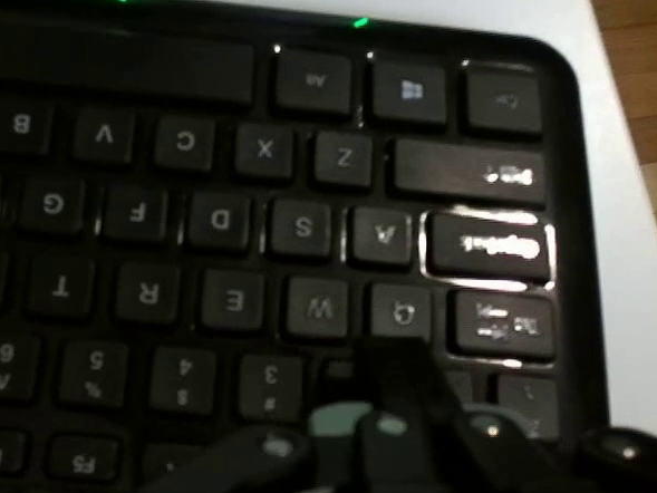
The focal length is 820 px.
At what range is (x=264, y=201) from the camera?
19.3cm

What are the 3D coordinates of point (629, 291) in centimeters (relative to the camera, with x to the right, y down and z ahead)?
(7.7, 1.2, 22.1)

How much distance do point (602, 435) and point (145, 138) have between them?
12.1 centimetres

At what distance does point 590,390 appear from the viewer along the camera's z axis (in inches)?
7.49

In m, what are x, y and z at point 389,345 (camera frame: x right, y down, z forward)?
(0.012, 0.020, 0.164)

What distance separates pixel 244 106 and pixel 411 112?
0.041 meters

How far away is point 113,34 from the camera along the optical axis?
0.663 ft

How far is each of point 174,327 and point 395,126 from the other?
0.074 metres

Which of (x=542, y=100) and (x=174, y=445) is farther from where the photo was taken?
(x=542, y=100)

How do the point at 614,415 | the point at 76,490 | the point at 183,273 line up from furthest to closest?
the point at 614,415, the point at 183,273, the point at 76,490

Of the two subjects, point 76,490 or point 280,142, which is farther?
point 280,142

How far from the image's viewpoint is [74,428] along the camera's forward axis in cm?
16.6

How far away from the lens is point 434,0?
23.7 cm

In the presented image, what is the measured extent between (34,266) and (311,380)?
0.066 meters

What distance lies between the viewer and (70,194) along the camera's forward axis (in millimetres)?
182

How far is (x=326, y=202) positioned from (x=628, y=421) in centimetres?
9.3

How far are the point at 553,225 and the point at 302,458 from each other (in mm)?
109

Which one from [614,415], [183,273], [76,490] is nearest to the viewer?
[76,490]

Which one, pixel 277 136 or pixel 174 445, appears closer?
pixel 174 445

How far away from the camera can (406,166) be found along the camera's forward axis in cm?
20.0

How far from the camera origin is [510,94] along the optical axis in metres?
0.213

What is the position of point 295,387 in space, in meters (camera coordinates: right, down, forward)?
(-0.007, 0.030, 0.175)

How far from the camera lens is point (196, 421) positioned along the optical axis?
17.0cm
